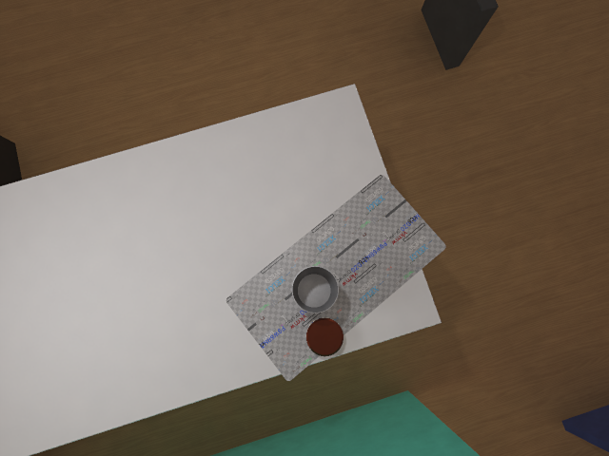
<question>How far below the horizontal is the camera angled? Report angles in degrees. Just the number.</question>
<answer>80</answer>
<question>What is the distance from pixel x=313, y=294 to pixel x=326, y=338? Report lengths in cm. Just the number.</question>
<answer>10.7</answer>
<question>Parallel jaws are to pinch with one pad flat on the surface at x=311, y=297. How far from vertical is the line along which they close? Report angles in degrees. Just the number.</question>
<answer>0</answer>
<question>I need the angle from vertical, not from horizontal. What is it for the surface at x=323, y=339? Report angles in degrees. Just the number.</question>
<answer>90</answer>
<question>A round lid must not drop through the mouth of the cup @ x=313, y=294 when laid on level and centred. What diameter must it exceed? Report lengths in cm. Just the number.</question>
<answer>9.4</answer>
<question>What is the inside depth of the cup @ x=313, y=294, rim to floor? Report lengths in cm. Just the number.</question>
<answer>12.6</answer>
